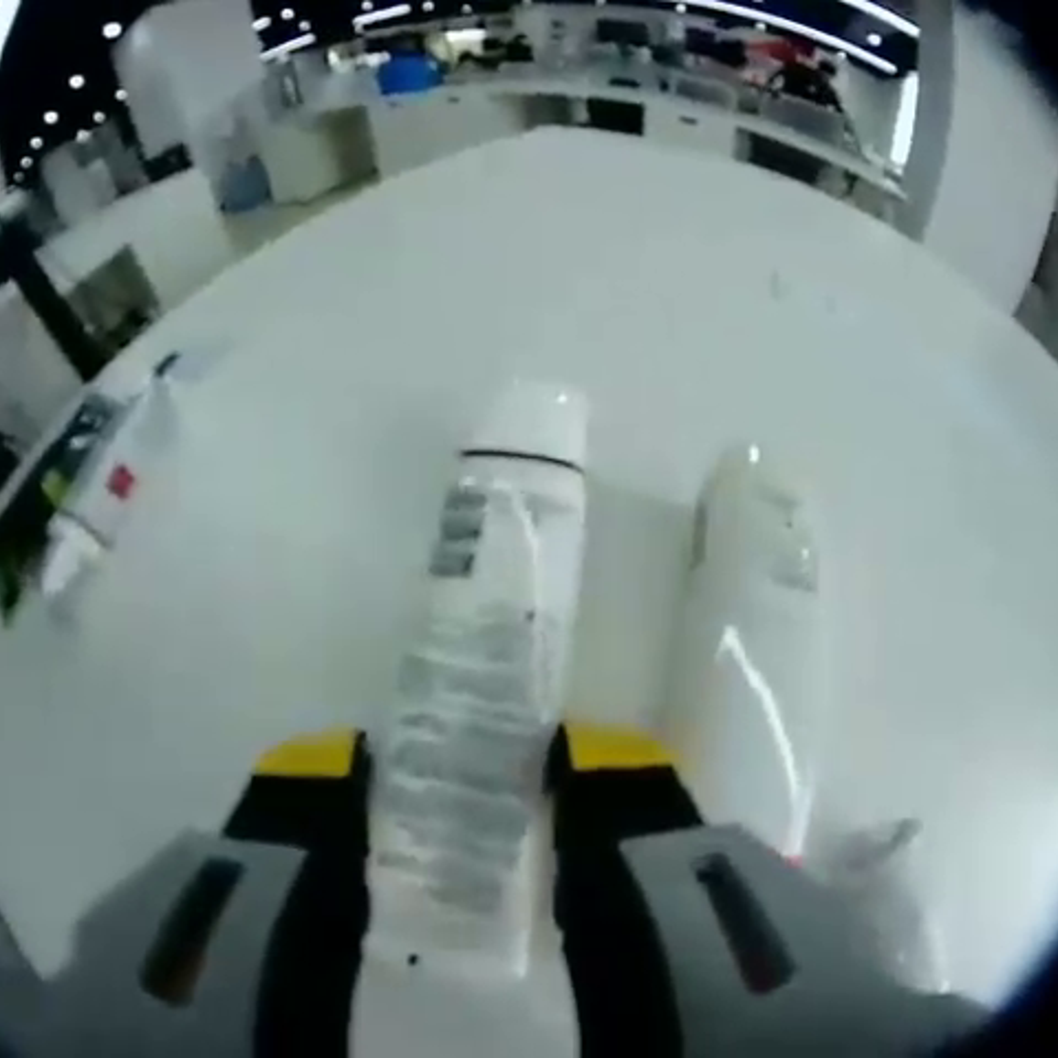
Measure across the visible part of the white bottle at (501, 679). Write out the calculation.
Real size: about 3.9 cm
Opposite edges: (403, 666), (562, 688)
Size in the image = sqrt((562 - 403)^2 + (688 - 666)^2) = 161 px
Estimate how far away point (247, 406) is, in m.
0.217
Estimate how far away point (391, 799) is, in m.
0.096
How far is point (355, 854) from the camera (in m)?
0.068
